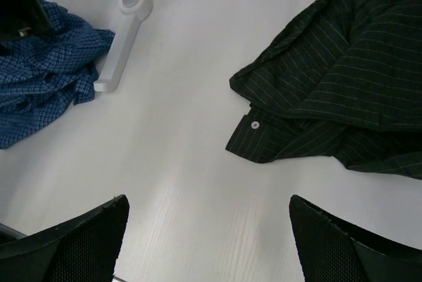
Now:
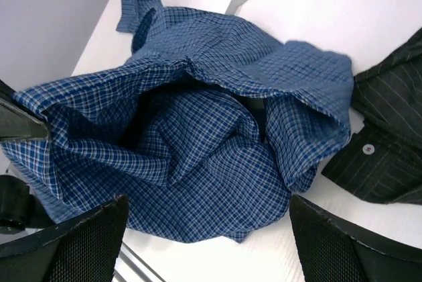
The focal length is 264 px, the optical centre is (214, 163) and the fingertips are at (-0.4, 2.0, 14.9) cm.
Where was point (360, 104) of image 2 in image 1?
[245, 92]
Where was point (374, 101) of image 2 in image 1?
[254, 89]
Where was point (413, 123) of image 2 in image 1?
[278, 100]
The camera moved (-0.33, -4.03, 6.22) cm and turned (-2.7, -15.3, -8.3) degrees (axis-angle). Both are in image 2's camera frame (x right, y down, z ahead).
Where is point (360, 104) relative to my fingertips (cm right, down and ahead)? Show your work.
In image 1: (245, 92)
Lens distortion: small, but the shift is too small to rely on once the turn is undone
Estimated depth ≈ 29.2 cm
Right of the camera ≈ 16.4 cm
Down from the camera ≈ -6.6 cm
From the fingertips = (right, down, depth) − fingertips = (16.4, -6.6, 29.2) − (-0.4, 2.0, 14.9) = (16.8, -8.6, 14.3) cm
Would closing now pinch that exact spot? no
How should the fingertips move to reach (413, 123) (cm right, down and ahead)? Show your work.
In image 1: (278, 100)
Lens distortion: too large to triangulate
Estimated depth ≈ 25.0 cm
Right of the camera ≈ 19.2 cm
Down from the camera ≈ -3.9 cm
From the fingertips = (right, down, depth) − fingertips = (19.2, -3.9, 25.0) − (-0.4, 2.0, 14.9) = (19.6, -5.9, 10.1) cm
Would closing now pinch that exact spot? no
